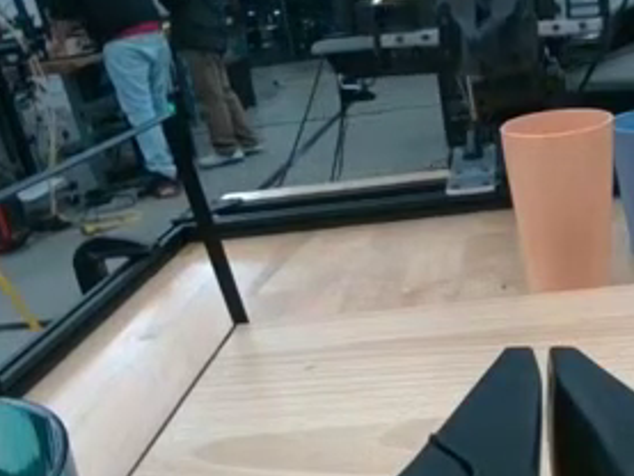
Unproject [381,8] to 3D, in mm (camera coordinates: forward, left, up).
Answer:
(594, -53, 182)

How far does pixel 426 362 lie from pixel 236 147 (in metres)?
4.66

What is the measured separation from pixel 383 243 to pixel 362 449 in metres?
0.40

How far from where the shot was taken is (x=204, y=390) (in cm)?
41.1

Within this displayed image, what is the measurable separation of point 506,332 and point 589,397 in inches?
12.68

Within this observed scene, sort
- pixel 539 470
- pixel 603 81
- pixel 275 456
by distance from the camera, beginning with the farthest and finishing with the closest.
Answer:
pixel 603 81 > pixel 275 456 > pixel 539 470

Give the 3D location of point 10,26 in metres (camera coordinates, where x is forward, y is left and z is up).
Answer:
(4.657, 1.684, 1.194)

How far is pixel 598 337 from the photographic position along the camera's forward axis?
365 millimetres

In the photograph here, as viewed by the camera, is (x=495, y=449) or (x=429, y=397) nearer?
(x=495, y=449)

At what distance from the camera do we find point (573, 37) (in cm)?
55.2

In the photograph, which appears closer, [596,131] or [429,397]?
[429,397]

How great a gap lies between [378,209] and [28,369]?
35.2 centimetres

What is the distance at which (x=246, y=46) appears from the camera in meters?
4.66

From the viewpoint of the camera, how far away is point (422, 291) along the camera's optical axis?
0.58 meters

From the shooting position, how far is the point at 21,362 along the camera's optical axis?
591 mm

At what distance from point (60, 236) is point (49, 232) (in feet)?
0.57

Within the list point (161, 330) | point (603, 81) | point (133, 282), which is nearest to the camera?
point (161, 330)

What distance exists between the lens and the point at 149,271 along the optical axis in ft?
2.47

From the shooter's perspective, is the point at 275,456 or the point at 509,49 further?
the point at 509,49

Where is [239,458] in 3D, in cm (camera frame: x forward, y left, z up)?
(34.2, 3.3, -9.9)

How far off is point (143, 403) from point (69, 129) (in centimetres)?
468.6

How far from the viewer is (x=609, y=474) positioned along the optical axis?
68 millimetres

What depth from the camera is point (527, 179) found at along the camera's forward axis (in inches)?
19.21
